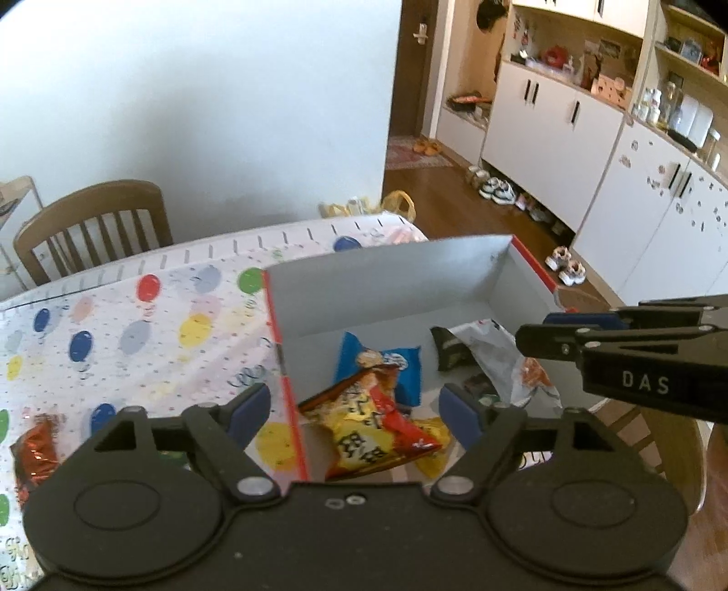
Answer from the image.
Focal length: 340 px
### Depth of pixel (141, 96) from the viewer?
27.2 in

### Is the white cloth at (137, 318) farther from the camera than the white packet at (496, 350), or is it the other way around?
the white cloth

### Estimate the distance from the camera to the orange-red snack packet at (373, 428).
9.4 in

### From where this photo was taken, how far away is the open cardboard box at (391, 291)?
14.2 in

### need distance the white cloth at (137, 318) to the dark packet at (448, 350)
15.0 in

